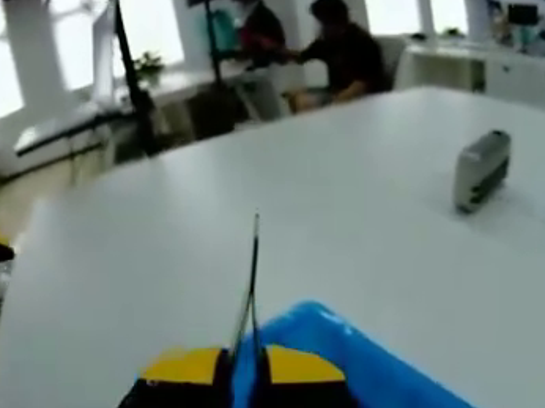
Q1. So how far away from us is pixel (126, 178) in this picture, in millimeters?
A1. approximately 575 millimeters

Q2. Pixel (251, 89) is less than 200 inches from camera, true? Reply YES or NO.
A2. YES

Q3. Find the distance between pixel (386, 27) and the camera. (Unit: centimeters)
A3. approximately 433 centimeters

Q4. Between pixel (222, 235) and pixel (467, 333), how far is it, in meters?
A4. approximately 0.27 meters

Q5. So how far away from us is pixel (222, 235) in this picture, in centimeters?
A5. approximately 37 centimeters

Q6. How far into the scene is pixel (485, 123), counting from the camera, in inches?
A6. approximately 23 inches

